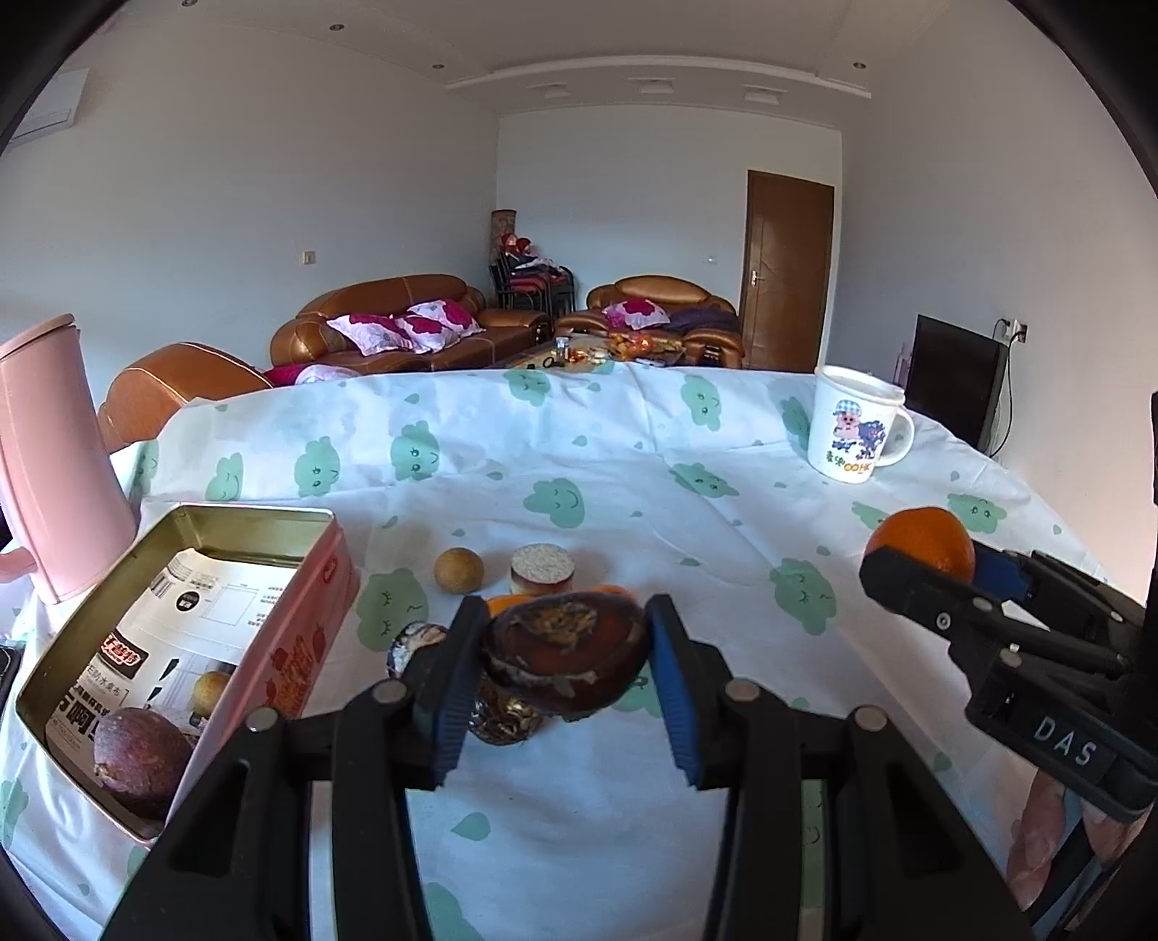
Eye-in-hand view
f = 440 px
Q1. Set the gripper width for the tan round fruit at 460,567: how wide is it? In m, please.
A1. 0.028 metres

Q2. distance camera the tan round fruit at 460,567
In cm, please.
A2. 23.6 centimetres

